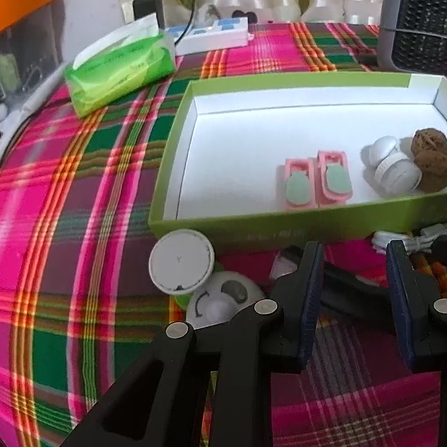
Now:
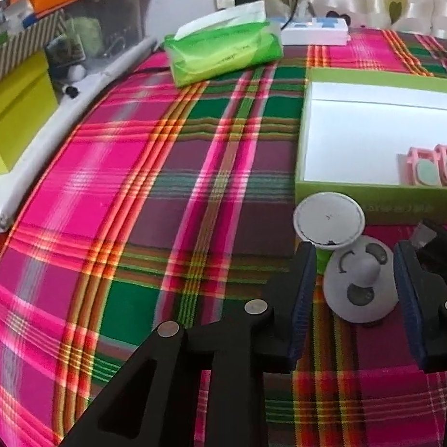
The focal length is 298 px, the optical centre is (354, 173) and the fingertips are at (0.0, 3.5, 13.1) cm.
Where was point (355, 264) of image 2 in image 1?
[207, 307]
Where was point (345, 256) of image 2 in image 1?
[200, 299]
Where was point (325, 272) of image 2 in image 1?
[186, 316]
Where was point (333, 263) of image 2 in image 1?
[192, 306]
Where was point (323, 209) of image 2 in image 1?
[174, 250]
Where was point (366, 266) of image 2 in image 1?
[215, 309]
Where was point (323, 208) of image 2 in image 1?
[174, 249]
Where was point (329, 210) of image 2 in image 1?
[179, 251]
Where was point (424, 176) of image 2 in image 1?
[292, 195]
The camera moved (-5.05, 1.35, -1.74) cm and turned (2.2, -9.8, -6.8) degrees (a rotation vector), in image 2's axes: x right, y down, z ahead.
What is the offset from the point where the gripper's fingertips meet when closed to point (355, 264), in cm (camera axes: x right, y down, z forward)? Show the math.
Match in image 1: (207, 307)
Lens distortion: too large to triangulate
Depth ≈ 13.4 cm
Right of the camera = (x - centre x) · depth / focal length = (355 - 354) · 13.4 / 298 = 0.0 cm
Down from the camera = (y - centre y) · depth / focal length = (264 - 173) · 13.4 / 298 = 4.1 cm
Offset = (right, down, depth) - fingertips = (0.0, 4.1, 13.4) - (0.0, 3.5, 13.1) = (0.0, 0.6, 0.3) cm
If I closed now, would that point be between the fingertips? yes
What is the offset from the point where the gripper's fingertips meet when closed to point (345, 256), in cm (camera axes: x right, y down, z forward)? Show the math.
Match in image 1: (200, 299)
Lens distortion: too large to triangulate
Depth ≈ 13.6 cm
Right of the camera = (x - centre x) · depth / focal length = (345 - 354) · 13.6 / 298 = -0.4 cm
Down from the camera = (y - centre y) · depth / focal length = (256 - 173) · 13.6 / 298 = 3.8 cm
Offset = (right, down, depth) - fingertips = (-0.4, 3.8, 13.6) - (0.0, 3.5, 13.1) = (-0.4, 0.3, 0.5) cm
If I closed now, would that point be between the fingertips? yes
